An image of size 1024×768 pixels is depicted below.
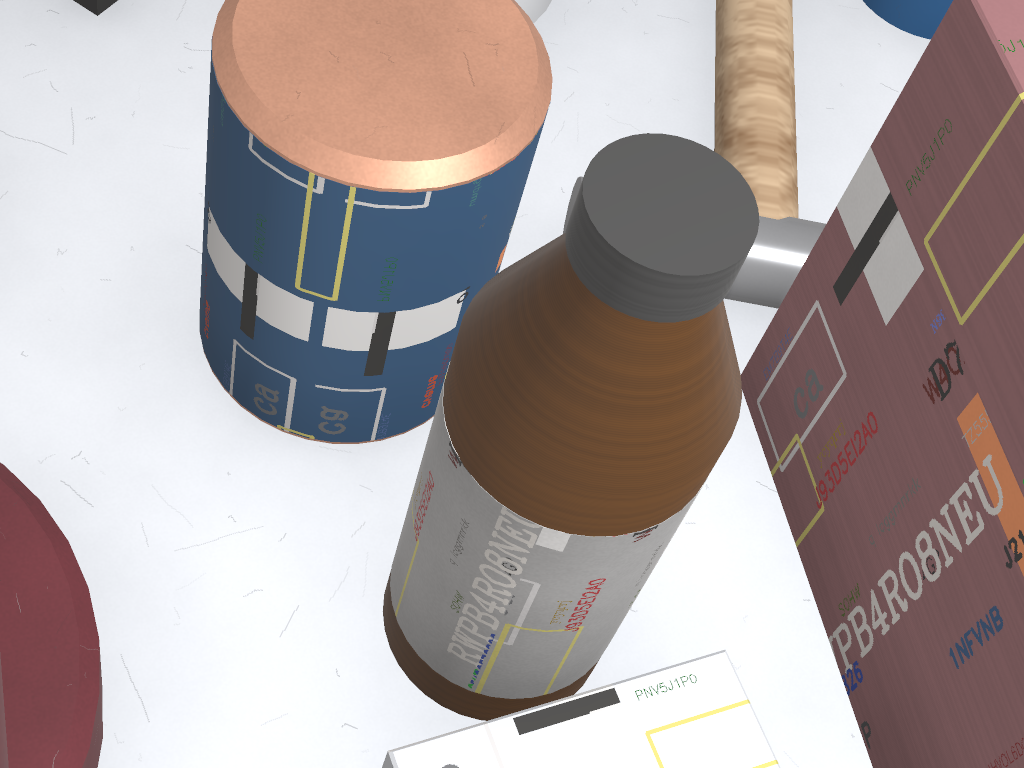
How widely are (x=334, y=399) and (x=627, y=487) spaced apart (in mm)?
122

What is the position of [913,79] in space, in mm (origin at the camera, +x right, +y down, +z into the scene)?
(88, -66, 341)

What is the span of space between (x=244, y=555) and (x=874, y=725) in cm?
16.0

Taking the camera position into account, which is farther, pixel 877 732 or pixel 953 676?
pixel 877 732

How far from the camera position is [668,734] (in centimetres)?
34.8

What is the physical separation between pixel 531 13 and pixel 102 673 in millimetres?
253

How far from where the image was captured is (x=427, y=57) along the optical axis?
33.5 centimetres

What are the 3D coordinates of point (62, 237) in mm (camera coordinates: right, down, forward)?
(-122, -40, 425)

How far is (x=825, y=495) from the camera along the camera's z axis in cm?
39.6

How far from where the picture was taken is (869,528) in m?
0.376

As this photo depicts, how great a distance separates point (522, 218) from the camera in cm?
46.0

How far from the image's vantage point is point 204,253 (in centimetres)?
38.1

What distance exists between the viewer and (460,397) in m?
0.289

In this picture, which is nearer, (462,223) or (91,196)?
(462,223)

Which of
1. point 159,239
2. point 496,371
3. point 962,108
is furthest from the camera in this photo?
point 159,239

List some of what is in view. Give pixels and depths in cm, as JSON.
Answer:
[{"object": "can", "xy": [359, 199], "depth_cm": 32.1}]

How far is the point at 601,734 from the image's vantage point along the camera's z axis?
345mm

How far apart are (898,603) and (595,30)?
0.229 meters
